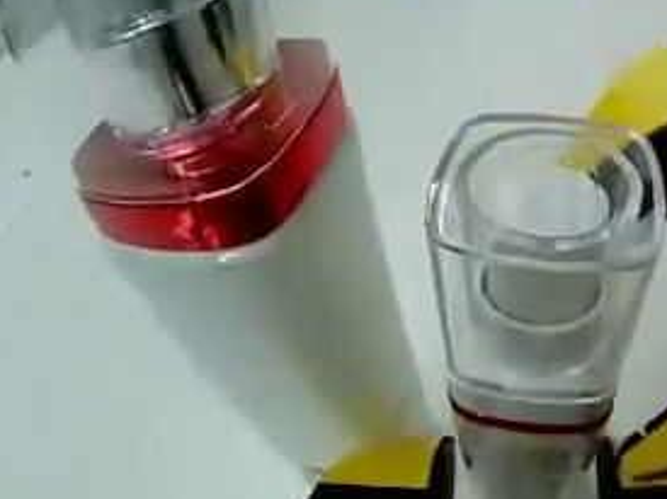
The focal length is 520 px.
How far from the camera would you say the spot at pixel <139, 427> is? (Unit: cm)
18.9 centimeters
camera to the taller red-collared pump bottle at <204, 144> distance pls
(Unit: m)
0.062 meters
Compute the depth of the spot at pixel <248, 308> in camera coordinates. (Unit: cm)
7.1 centimeters
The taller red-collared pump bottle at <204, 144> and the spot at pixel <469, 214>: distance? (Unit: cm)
3.4 centimeters
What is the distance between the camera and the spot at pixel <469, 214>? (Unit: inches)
2.4 inches
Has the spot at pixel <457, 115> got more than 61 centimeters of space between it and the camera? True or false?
false
